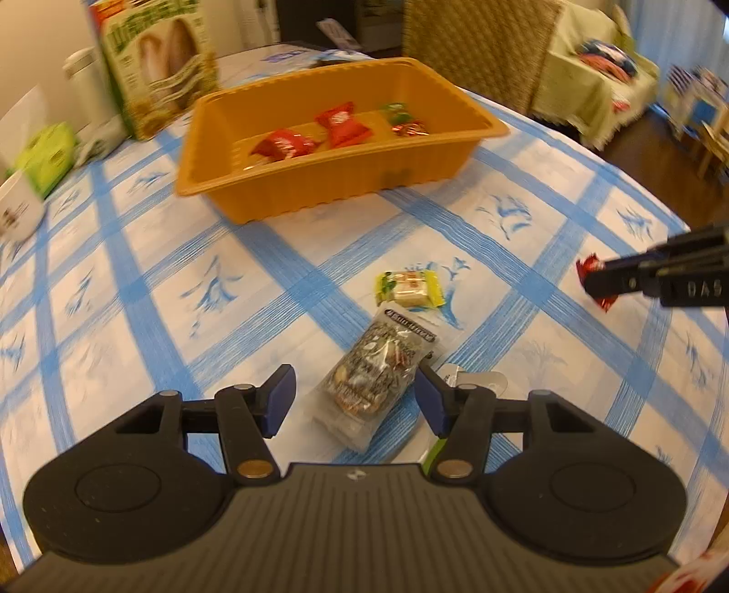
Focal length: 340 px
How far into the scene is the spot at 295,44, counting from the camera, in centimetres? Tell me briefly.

The spot at 295,44 sits 64.6 cm from the camera.

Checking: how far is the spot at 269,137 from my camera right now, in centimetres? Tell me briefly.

Looking through the camera, the spot at 269,137 is about 30.8 cm away.

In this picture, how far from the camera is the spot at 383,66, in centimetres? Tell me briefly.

The range from the camera to the spot at 383,66 is 35.1 cm.

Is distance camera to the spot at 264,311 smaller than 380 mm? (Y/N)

Y.

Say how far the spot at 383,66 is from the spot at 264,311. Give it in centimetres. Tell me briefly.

The distance from the spot at 383,66 to the spot at 264,311 is 32.6 cm.

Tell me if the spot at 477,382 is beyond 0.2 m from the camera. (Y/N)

N.

